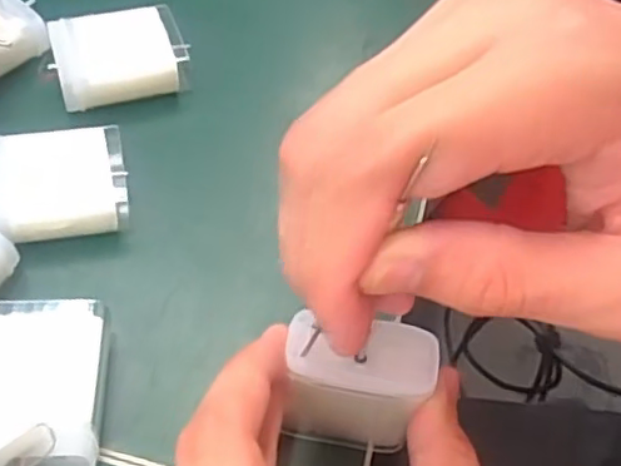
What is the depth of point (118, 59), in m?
0.301
